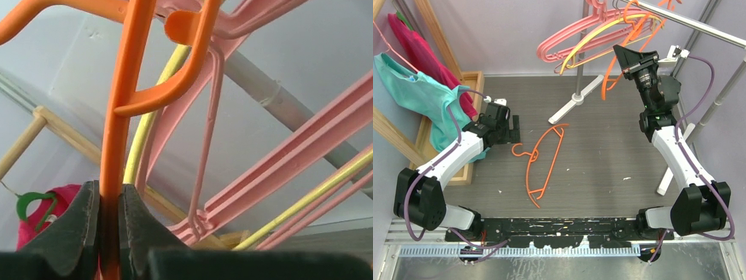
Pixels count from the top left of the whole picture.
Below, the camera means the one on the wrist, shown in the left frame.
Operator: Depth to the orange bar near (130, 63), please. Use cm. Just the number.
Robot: 10.5
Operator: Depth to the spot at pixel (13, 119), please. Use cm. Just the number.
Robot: 87.9
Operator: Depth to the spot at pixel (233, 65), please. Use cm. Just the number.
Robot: 29.4
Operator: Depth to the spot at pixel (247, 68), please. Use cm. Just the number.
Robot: 29.8
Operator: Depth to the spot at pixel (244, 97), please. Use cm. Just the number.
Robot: 60.8
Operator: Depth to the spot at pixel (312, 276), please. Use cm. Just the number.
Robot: 3.6
